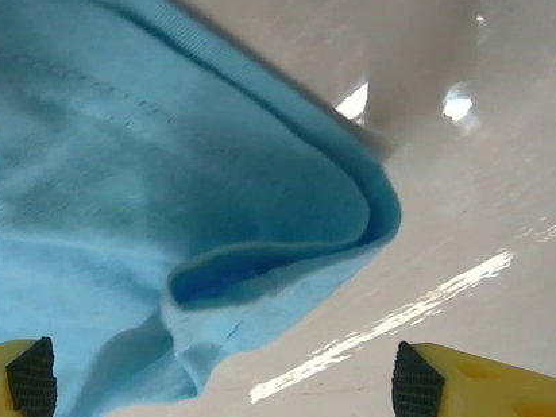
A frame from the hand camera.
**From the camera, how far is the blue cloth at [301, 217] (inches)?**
Around 4.9 inches

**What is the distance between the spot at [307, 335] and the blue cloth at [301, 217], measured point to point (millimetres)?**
Around 53 millimetres

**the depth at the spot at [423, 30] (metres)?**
Around 0.101 metres

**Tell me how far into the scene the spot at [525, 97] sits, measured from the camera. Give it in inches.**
Around 4.3 inches

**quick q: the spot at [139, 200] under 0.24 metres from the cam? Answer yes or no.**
Yes

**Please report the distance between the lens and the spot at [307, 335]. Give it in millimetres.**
Around 165 millimetres

